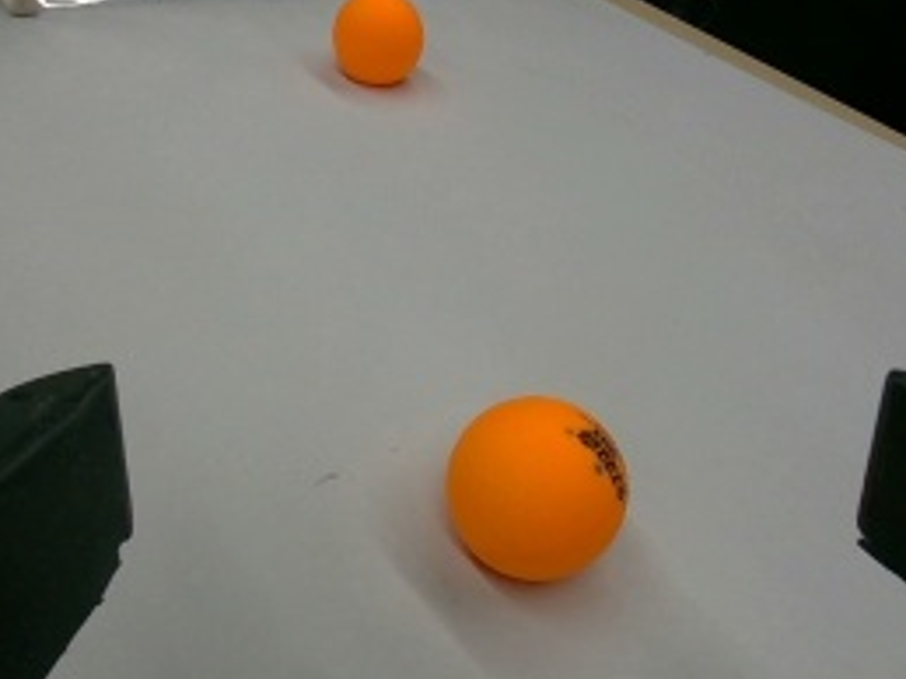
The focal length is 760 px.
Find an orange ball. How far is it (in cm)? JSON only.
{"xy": [376, 29], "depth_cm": 31.8}
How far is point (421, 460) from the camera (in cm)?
19.5
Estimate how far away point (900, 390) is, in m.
0.082
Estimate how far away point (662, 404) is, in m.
0.227
